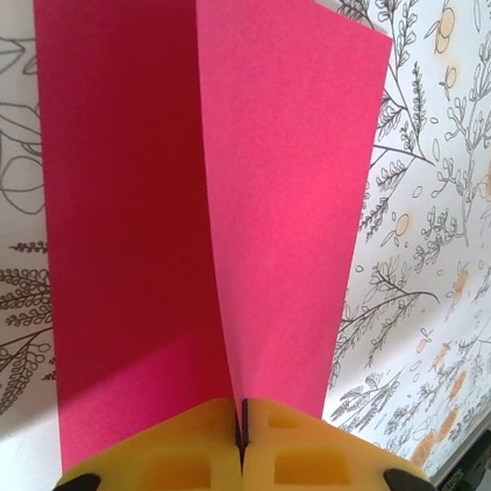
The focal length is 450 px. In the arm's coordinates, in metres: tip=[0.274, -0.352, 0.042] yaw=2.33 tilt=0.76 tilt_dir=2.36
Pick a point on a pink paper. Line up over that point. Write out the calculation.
Pink paper: pixel (140, 349)
Going straight down, the gripper lands at: (174, 368)
Offset right in the picture: about -0.008 m
Offset up in the picture: about 0.009 m
Picture right, in the arm's axes = (cos(yaw), sin(yaw)) = (cos(2.33), sin(2.33)) = (-0.688, 0.725)
Picture up, in the arm's axes = (-sin(yaw), cos(yaw)) = (-0.725, -0.688)
Move = offset right * picture right + offset up * picture up = -0.008 * (-0.688, 0.725) + 0.009 * (-0.725, -0.688) = (-0.001, -0.012) m
Goal = tip + move = (0.274, -0.352) + (-0.001, -0.012) = (0.273, -0.364) m
Distance to move = sqrt((-0.001)^2 + (-0.012)^2) = 0.012 m
Lined up already (within 0.02 m)? 0.012 < 0.02, so yes
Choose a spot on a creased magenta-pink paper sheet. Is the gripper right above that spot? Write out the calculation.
Creased magenta-pink paper sheet: pixel (282, 105)
Going straight down, the gripper lands at: (174, 368)
Offset right in the picture: about 0.035 m
Offset up in the picture: about 0.058 m
Picture right, in the arm's axes = (cos(yaw), sin(yaw)) = (cos(2.33), sin(2.33)) = (-0.688, 0.725)
Picture up, in the arm's axes = (-sin(yaw), cos(yaw)) = (-0.725, -0.688)
Move = offset right * picture right + offset up * picture up = 0.035 * (-0.688, 0.725) + 0.058 * (-0.725, -0.688) = (-0.066, -0.015) m
Goal = tip + move = (0.274, -0.352) + (-0.066, -0.015) = (0.208, -0.367) m
Distance to move = sqrt((-0.066)^2 + (-0.015)^2) = 0.068 m
Lined up (within 0.02 m)? 0.068 >= 0.02, so no
